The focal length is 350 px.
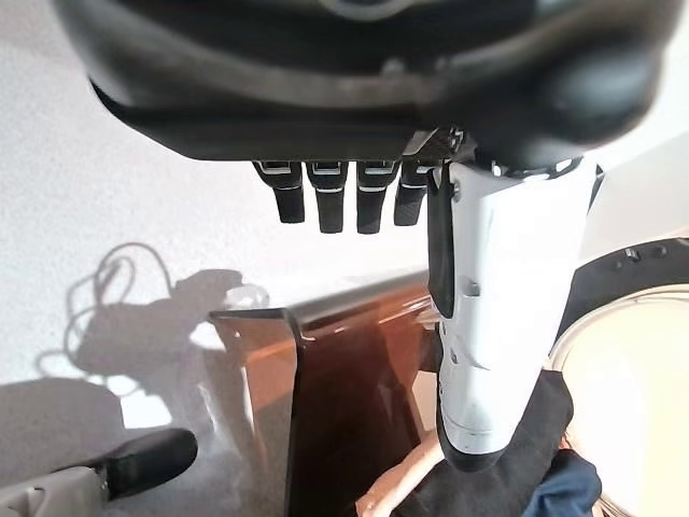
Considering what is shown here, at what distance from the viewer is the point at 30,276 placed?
1.595ft

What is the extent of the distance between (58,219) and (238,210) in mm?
262

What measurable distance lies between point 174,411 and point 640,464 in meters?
0.60

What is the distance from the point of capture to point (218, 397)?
1.879ft

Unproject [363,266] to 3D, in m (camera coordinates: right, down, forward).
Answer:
(0.018, 0.028, 0.748)

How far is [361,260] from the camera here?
2.463ft

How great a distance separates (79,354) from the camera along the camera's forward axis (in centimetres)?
49.7

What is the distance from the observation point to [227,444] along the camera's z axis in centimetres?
56.8

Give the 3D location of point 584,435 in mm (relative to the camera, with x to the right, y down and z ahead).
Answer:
(244, 194, 372)

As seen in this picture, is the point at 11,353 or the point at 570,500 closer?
the point at 570,500

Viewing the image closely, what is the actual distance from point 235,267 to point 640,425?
0.60 m

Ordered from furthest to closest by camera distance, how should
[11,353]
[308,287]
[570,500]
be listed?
1. [308,287]
2. [11,353]
3. [570,500]

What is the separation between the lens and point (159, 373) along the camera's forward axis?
540 millimetres

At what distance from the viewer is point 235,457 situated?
568mm

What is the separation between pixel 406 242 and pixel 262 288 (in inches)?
13.75

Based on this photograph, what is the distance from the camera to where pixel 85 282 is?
1.692 ft

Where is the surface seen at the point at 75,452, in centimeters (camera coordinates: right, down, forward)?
(-38.3, 27.3, 47.6)

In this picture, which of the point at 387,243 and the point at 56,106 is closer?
the point at 56,106

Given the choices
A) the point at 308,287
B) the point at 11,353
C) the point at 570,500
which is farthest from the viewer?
the point at 308,287

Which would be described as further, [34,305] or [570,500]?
[34,305]

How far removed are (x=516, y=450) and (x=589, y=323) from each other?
189 millimetres

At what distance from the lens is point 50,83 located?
549mm

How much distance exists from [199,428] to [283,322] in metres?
0.40
